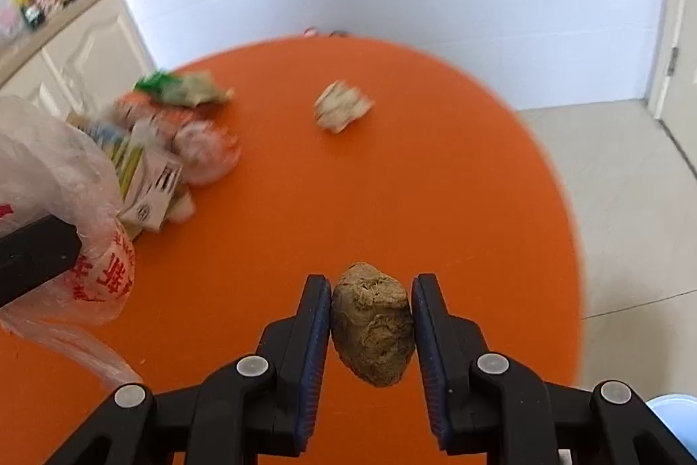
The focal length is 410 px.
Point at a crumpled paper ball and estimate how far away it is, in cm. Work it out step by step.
Pixel: (342, 104)
Endpoints: (319, 127), (358, 88)
Size in pixels = √((358 − 319)² + (127 − 88)²) = 55 px
Actual size ≈ 4.0 cm
Depth = focal length × actual size ÷ size in pixels = 410 × 4.0 ÷ 55 = 29.8 cm
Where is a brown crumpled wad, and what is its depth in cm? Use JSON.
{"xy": [372, 322], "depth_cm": 10.8}
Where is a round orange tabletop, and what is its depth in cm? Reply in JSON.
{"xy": [376, 169], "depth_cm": 25.6}
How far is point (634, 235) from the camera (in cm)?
89.4
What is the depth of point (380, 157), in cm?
26.3
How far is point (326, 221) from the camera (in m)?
0.235
